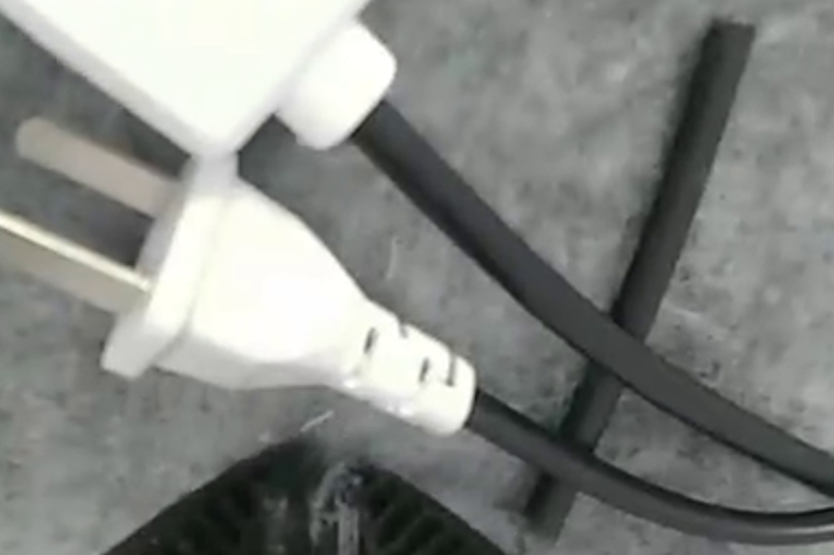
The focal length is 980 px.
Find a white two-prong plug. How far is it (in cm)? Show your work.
Pixel: (238, 299)
Edge pixels: (210, 380), (248, 186)
Apparent size = sqrt((248 - 210)^2 + (380 - 186)^2) = 198 px
Real size ≈ 1.9 cm
Depth = focal length * real size / apparent size = 980 * 1.9 / 198 = 9.4 cm
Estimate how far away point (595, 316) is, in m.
0.112
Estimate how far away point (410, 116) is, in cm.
10.6
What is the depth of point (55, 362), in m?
0.109
